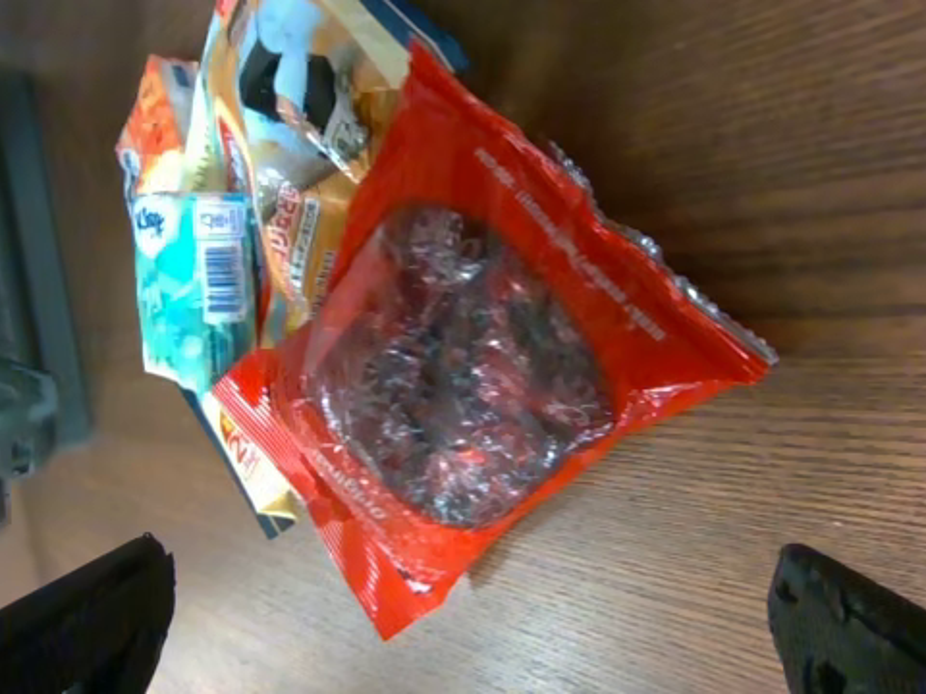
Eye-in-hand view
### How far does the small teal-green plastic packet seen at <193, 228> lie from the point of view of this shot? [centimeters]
22.6 cm

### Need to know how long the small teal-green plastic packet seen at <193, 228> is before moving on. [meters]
0.074 m

